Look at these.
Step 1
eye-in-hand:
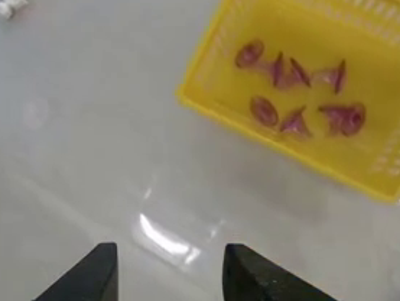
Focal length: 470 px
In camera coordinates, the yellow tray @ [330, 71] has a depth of 35.7 centimeters.
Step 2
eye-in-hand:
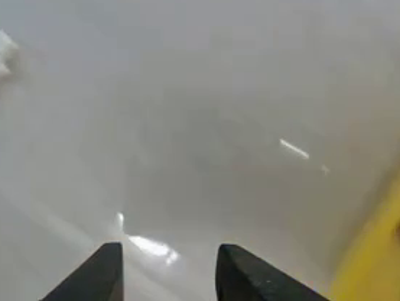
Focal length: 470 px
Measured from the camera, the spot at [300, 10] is 21.5 centimeters away.
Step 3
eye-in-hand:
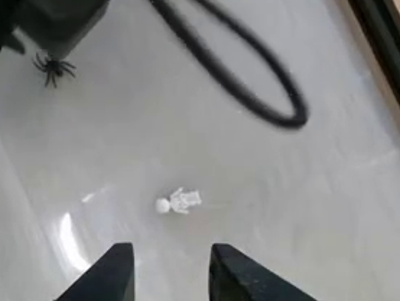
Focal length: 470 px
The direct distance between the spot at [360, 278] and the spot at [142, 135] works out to 19.8 centimeters.
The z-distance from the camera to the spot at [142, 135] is 37.0 centimeters.
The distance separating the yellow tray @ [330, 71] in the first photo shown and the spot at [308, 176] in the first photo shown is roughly 7.5 centimeters.
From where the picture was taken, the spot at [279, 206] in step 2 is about 21.5 centimeters away.
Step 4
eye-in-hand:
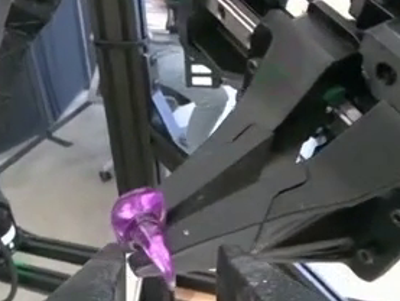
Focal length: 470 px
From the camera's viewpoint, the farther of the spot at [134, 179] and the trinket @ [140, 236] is the spot at [134, 179].
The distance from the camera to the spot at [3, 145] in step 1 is 38.8 centimeters.
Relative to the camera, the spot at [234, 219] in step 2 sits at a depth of 21.6 centimeters.
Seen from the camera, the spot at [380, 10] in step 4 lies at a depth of 14.7 centimeters.
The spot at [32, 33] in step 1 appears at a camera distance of 39.0 centimeters.
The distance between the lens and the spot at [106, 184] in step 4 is 252.2 centimeters.
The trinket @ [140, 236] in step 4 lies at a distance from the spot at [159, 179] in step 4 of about 32.2 centimeters.
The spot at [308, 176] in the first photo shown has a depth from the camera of 36.0 centimeters.
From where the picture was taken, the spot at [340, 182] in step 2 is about 21.3 centimeters away.
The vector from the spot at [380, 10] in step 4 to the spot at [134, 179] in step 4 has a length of 31.3 centimeters.
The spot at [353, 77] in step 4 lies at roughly 14.8 centimeters from the camera.
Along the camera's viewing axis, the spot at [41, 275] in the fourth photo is 57.3 centimeters out.
